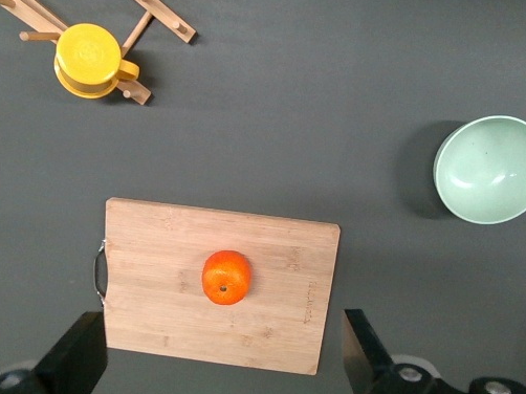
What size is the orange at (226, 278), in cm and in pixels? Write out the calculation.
True size ≈ 7.0 cm
Endpoints: (226, 250), (226, 304)
Size in pixels = 304 - 250 = 54 px
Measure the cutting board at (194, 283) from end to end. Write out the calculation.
True size ≈ 32.5 cm
Endpoints: (108, 272), (328, 300)
Size in pixels = √((328 - 108)² + (300 - 272)²) = 222 px
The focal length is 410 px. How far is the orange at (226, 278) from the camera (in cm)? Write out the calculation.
Depth = focal length · true size / size in pixels = 410 · 7.0 / 54 = 53.1 cm
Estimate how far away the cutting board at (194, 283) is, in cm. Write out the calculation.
Depth = focal length · true size / size in pixels = 410 · 32.5 / 222 = 60.0 cm
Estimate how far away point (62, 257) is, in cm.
60.8
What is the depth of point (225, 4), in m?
0.519
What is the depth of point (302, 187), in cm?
56.2
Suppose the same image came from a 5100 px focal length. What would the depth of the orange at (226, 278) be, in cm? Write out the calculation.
Depth = focal length · true size / size in pixels = 5100 · 7.0 / 54 = 661.1 cm
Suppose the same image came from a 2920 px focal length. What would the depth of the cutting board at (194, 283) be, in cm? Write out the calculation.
Depth = focal length · true size / size in pixels = 2920 · 32.5 / 222 = 427.5 cm
